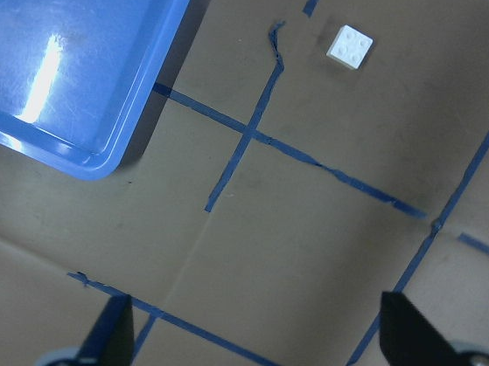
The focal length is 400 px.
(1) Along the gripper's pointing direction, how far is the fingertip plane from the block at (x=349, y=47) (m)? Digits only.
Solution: 0.258
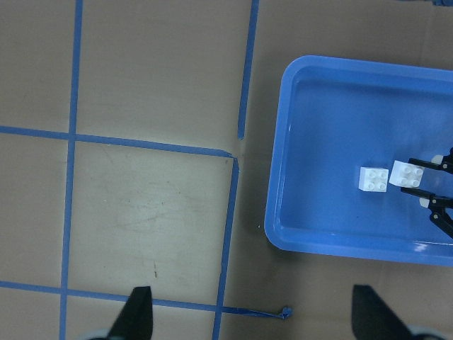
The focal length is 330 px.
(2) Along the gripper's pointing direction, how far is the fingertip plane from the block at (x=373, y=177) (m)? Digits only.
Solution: 0.298
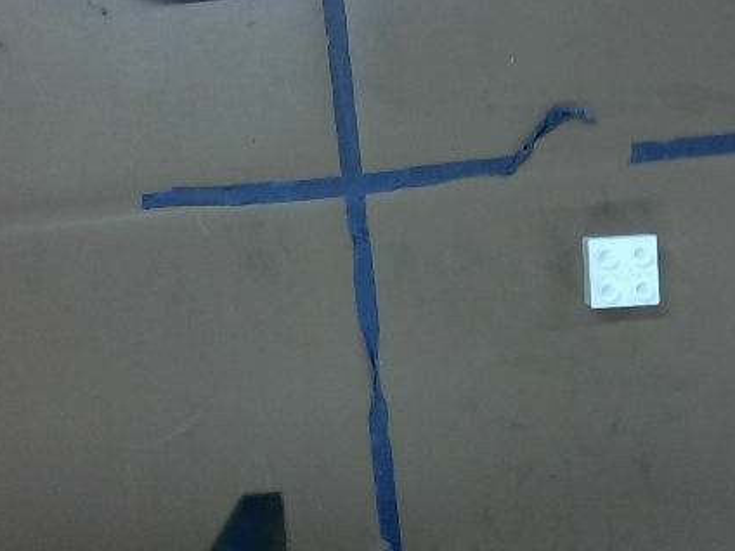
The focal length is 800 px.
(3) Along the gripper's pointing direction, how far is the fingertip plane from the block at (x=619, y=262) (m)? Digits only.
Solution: 0.210
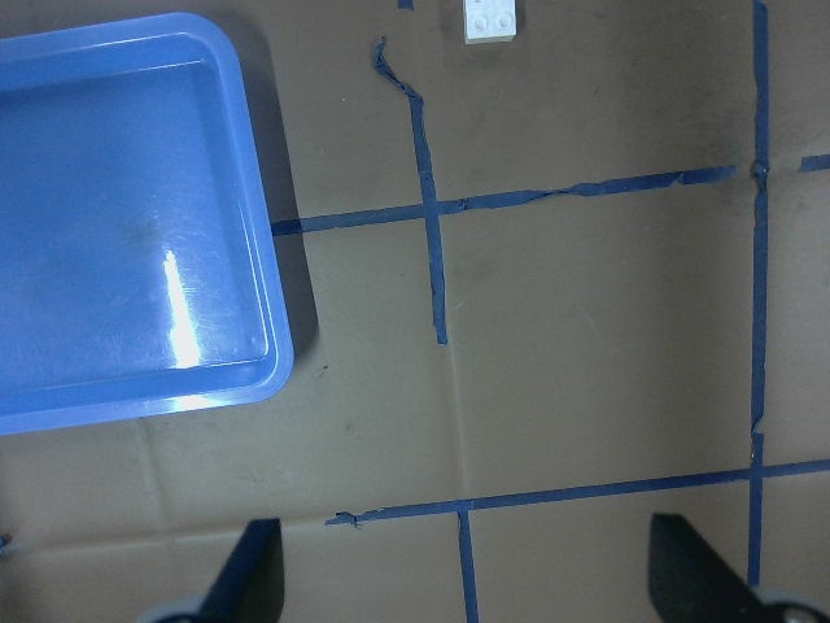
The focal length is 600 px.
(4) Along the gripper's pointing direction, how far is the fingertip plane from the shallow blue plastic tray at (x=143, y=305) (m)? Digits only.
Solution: 0.295
